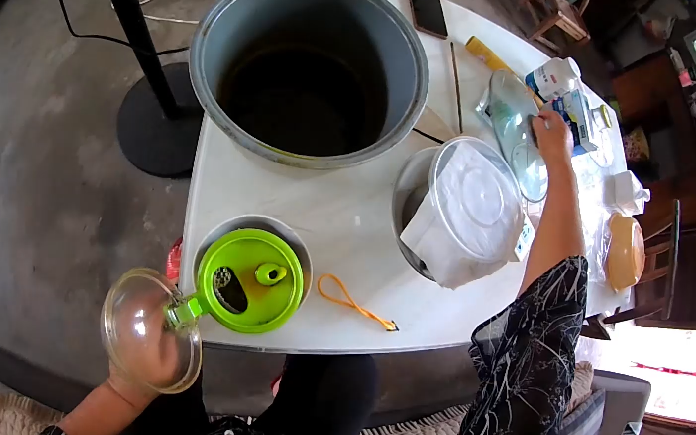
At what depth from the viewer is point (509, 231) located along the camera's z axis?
1.089 feet

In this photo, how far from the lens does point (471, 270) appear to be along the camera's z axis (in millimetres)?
321

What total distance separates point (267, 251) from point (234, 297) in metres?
0.074

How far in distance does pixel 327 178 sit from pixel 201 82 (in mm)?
213

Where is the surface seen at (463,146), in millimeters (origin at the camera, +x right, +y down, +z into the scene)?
(137, -81, 335)

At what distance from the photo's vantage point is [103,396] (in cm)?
21.8

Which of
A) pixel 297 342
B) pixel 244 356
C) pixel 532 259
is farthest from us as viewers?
pixel 244 356

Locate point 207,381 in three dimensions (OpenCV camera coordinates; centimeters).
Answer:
(-37.8, 46.6, 69.9)

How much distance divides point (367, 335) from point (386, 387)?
586 millimetres

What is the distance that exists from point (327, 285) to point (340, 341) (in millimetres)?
81

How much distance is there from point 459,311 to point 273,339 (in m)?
0.293

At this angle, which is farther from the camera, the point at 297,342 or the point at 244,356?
the point at 244,356

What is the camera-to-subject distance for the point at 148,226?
70.4cm

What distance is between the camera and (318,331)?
0.379m

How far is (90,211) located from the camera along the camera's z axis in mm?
656

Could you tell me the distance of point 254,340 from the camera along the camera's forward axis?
0.356 meters

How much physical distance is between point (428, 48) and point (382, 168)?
0.918ft

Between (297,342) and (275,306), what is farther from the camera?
(297,342)

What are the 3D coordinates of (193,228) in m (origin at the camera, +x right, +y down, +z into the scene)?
(-0.191, 0.014, 0.345)

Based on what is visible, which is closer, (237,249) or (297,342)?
(237,249)

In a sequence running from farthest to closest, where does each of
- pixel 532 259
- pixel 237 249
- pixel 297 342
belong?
pixel 297 342 > pixel 532 259 > pixel 237 249

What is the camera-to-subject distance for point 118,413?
21.9 centimetres

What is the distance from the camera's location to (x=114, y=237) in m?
0.665
